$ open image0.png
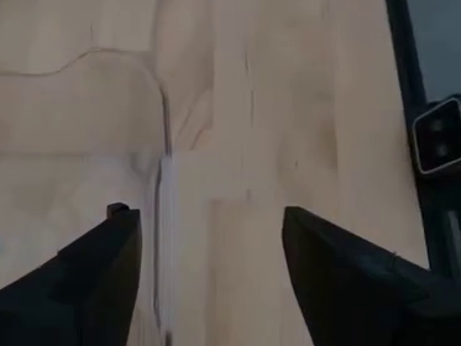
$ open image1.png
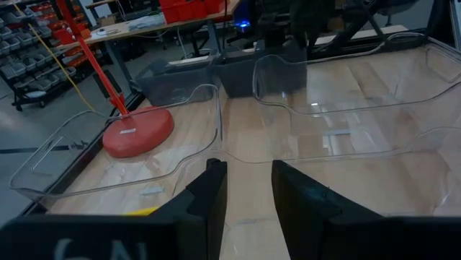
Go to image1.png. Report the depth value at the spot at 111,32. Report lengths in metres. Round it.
The spot at 111,32 sits about 2.20 m away.

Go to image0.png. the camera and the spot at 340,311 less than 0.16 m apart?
yep

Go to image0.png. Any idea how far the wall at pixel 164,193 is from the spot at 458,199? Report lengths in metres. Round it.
I get 0.20 m.

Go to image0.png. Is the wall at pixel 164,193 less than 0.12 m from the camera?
nope

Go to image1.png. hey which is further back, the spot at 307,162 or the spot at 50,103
The spot at 50,103 is the farther one.

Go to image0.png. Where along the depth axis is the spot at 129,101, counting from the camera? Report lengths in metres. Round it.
Maybe 0.29 m.

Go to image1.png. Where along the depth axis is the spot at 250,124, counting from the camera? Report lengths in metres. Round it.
About 0.44 m from the camera.

